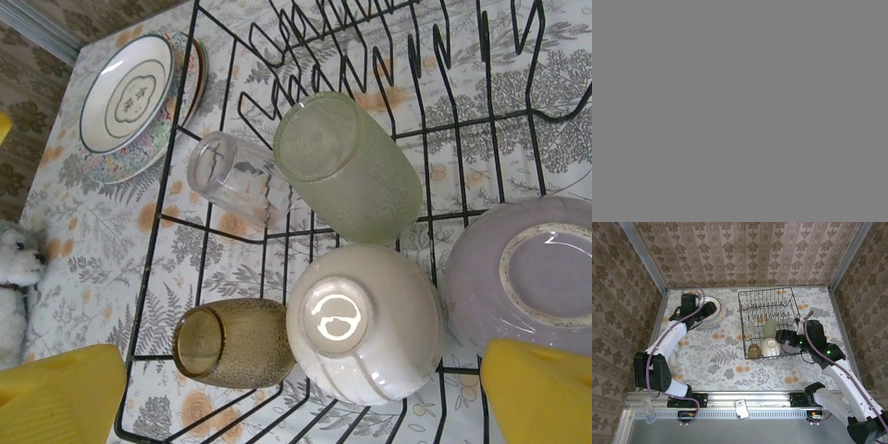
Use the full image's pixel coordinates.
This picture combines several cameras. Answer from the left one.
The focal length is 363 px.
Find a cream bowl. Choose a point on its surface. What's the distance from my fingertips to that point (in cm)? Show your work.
Where the fingertips would meet: pixel (303, 359), depth ≈ 9.3 cm
Cream bowl: pixel (365, 324), depth ≈ 21.4 cm
Forward = object depth − fingertip depth = 21.4 − 9.3 = 12.1 cm
Right of the fingertips ≈ 3.9 cm
Down from the fingertips ≈ 2.5 cm
Distance = √(forward² + right² + down²) = √(12.1² + 3.9² + 2.5²) = 13.0 cm
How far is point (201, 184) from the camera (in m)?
0.295
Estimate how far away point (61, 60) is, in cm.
79.0
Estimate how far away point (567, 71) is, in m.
0.285
